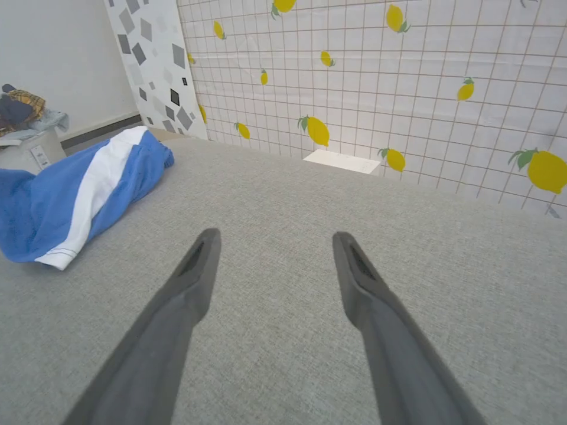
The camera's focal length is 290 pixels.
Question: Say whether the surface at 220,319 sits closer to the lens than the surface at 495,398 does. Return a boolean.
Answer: false

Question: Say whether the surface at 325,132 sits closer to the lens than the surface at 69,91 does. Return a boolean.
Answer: true

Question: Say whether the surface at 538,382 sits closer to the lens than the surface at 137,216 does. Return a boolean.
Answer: true

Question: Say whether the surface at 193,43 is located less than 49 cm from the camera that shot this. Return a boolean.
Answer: false

